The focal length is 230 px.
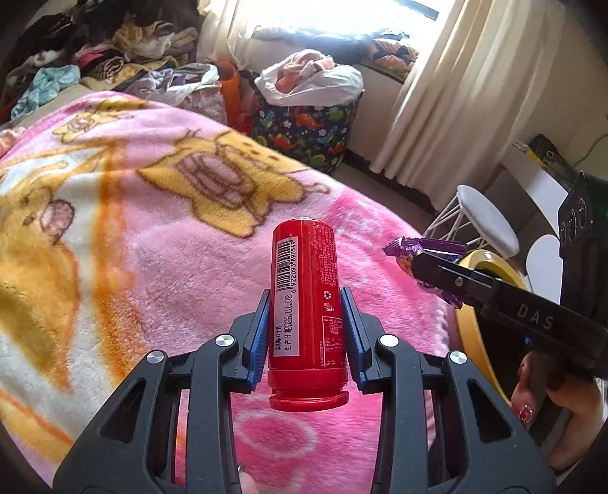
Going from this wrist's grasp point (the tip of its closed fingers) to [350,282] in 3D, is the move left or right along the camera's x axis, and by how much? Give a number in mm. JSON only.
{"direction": "right", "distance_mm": 41}

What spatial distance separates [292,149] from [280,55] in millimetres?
748

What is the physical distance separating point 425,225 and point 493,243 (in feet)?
2.24

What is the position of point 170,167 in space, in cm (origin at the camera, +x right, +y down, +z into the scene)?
(-14.4, -8.1, 21.4)

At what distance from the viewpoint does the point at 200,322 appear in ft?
0.46

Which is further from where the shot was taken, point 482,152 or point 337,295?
point 482,152

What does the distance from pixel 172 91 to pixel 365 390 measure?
1196 millimetres

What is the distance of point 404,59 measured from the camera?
2.930 feet

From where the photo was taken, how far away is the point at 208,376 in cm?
5.8

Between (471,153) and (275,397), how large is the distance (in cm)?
132.6

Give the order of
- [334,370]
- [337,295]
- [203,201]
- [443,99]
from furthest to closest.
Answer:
[443,99], [203,201], [337,295], [334,370]

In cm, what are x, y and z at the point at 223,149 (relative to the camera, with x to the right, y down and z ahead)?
(-9.7, -11.1, 25.6)

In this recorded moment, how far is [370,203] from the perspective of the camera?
0.29 m

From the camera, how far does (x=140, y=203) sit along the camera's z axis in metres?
0.18

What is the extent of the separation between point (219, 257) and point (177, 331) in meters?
0.07

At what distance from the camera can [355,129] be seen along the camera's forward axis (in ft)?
4.00

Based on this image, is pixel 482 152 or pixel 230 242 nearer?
pixel 230 242

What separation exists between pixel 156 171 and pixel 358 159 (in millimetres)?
1295

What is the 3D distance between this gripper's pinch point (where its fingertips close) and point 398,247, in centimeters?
7.7

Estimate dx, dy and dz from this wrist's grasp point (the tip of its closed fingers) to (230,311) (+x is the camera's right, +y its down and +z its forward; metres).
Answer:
(-0.051, 0.014, 0.022)

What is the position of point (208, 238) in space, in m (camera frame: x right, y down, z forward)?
(-0.080, -0.003, 0.185)

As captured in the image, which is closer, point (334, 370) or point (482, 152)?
point (334, 370)

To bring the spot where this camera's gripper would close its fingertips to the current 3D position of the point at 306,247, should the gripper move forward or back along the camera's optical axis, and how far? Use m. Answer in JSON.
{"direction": "back", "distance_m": 0.022}

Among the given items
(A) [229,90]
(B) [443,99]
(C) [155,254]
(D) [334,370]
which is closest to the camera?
(D) [334,370]

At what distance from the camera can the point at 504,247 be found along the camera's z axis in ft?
1.84

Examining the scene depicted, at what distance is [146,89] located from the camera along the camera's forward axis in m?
0.74

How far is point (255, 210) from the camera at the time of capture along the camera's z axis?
230 mm
